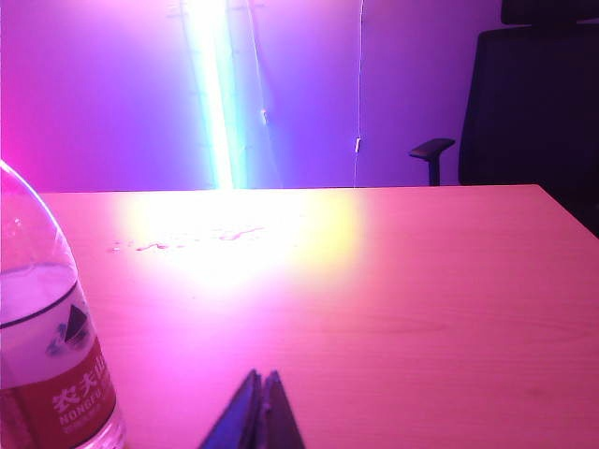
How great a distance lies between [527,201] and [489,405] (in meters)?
0.41

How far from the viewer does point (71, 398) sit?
9.24 inches

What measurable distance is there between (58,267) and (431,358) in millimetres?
273

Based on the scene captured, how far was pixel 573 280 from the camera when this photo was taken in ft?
1.41

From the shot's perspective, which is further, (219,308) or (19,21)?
(19,21)

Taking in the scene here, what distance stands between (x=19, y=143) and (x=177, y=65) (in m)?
0.92

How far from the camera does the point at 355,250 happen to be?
1.707 ft

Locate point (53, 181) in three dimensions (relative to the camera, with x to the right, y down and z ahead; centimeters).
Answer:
(-123.7, -20.8, 210.8)

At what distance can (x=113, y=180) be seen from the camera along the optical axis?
6.773ft

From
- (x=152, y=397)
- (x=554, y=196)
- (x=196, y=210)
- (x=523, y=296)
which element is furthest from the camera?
(x=554, y=196)

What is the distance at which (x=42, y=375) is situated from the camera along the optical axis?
0.726 ft

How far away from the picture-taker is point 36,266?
21.5cm

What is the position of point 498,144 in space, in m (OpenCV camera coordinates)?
(0.661, -0.269, 1.462)

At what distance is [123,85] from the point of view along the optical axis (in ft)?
6.12

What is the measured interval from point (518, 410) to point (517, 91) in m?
1.35

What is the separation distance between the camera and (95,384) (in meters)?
0.25

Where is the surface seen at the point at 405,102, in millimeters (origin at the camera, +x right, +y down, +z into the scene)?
(409, -490, 1731)

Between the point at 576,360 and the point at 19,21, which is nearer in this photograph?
the point at 576,360

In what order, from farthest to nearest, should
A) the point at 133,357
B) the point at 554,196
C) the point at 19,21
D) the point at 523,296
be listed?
the point at 19,21
the point at 554,196
the point at 523,296
the point at 133,357

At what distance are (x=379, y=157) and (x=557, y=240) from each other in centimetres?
136.0

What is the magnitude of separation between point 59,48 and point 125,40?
311 millimetres

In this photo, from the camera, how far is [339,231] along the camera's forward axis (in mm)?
571

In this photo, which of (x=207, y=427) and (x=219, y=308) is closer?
(x=207, y=427)
